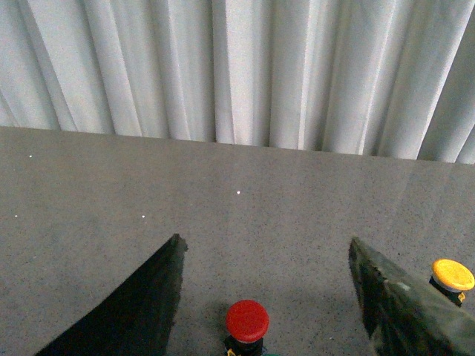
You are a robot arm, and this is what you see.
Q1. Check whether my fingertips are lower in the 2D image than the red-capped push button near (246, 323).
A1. no

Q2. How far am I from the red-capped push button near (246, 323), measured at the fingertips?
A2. 17.8 centimetres

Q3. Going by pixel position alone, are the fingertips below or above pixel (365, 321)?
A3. above

